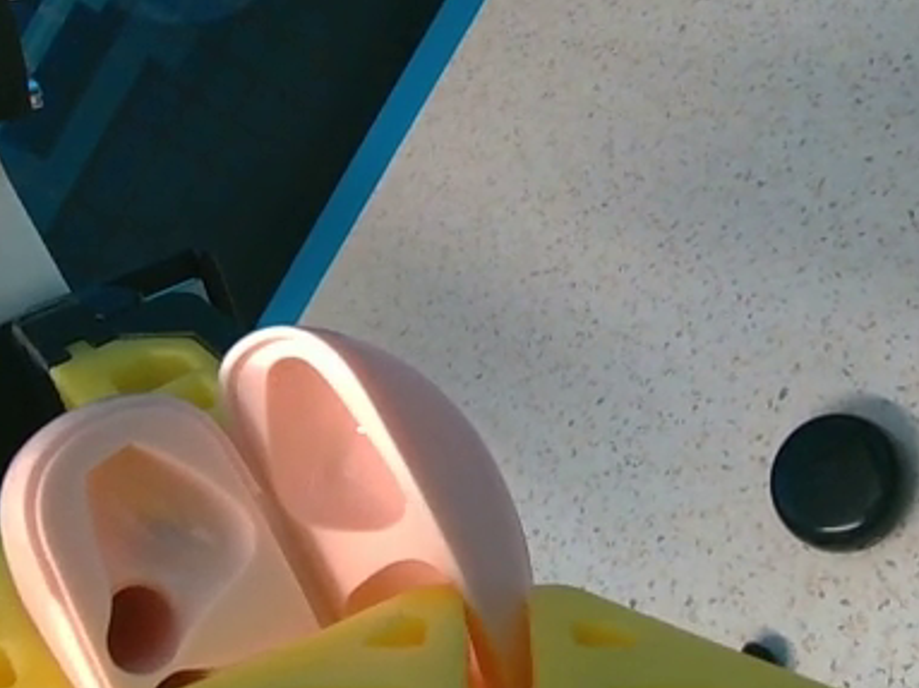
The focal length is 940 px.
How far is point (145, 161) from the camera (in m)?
0.685
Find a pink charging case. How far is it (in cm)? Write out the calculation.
Pixel: (181, 547)
Edge pixels: (0, 502), (529, 563)
Apparent size = √((529 - 0)² + (563 - 502)²) = 533 px
Physical size ≈ 4.7 cm
Depth = focal length · physical size / apparent size = 940 · 4.7 / 533 = 8.3 cm
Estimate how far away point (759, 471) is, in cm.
36.8
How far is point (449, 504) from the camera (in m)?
0.083
